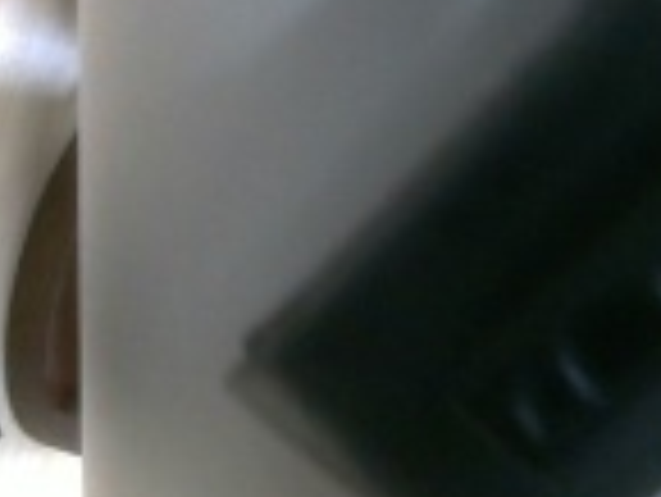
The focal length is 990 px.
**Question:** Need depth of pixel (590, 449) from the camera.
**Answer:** 0.047 m

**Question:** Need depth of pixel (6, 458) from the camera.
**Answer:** 0.270 m

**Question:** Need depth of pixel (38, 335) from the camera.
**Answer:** 0.241 m

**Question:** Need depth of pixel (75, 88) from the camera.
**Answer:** 0.252 m

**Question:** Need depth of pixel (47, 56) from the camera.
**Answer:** 0.234 m

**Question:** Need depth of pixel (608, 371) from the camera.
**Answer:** 0.044 m

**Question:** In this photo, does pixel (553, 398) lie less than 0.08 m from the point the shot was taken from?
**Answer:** yes

